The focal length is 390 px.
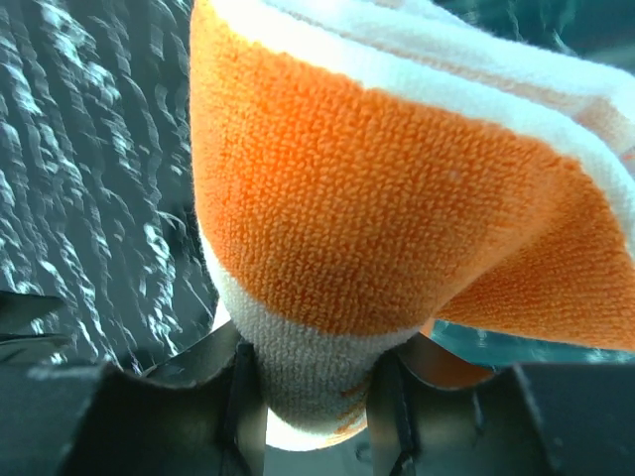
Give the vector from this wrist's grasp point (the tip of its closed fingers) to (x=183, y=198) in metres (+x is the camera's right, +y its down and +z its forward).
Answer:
(-0.157, -0.069, 0.296)

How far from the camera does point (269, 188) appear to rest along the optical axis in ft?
0.246

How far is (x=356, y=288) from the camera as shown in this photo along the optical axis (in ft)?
0.267

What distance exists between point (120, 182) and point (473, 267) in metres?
0.486

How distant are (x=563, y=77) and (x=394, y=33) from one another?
33 millimetres

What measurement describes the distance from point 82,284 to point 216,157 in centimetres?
56.8

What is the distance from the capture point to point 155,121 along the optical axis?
0.432m

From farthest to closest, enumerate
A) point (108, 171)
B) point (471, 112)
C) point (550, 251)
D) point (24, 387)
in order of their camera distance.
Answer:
1. point (108, 171)
2. point (550, 251)
3. point (471, 112)
4. point (24, 387)

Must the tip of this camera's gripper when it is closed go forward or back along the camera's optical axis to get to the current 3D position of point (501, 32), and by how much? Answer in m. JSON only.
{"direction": "forward", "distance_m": 0.143}

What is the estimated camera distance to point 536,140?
0.067 m

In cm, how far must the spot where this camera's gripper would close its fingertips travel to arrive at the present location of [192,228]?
33.8

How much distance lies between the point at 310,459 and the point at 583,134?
0.498m

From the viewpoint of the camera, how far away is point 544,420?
31 mm

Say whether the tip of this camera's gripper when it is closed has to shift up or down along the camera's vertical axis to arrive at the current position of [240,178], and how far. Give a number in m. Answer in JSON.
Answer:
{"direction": "up", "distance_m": 0.032}

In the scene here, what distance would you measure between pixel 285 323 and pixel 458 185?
47 millimetres

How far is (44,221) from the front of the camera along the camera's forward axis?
21.30 inches

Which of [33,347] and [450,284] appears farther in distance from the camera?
[33,347]

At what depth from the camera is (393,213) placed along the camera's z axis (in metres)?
0.073

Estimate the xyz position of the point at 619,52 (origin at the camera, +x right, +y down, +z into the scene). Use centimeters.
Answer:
(20.6, -13.1, 26.6)

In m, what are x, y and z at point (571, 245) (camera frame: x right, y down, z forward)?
(0.055, 0.001, 0.084)

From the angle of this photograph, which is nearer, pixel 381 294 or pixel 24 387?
pixel 24 387

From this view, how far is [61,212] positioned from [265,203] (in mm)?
566

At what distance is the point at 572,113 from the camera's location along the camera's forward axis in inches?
2.86

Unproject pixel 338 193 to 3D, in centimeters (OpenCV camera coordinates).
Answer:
(0.3, -0.9, 7.2)

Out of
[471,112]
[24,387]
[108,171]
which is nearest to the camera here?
[24,387]

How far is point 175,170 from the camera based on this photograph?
439 millimetres
